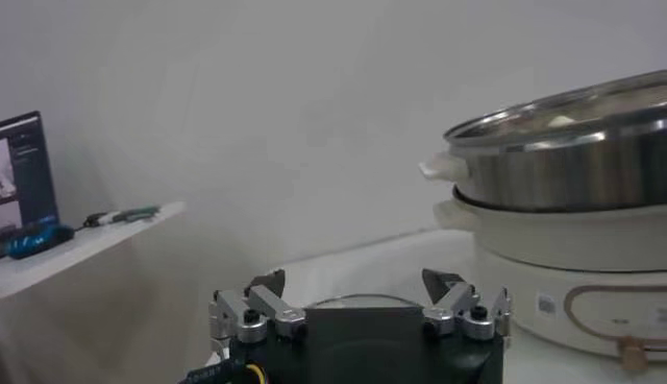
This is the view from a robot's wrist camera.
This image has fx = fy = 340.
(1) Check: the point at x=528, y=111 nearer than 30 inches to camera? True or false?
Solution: true
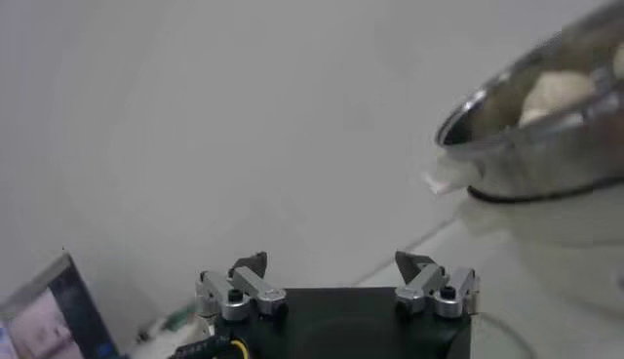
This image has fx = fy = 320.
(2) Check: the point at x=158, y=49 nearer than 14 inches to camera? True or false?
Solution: false
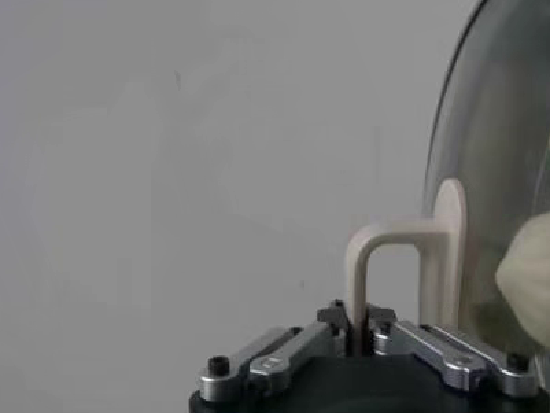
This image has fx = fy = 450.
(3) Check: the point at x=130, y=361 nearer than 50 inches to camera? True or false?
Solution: true
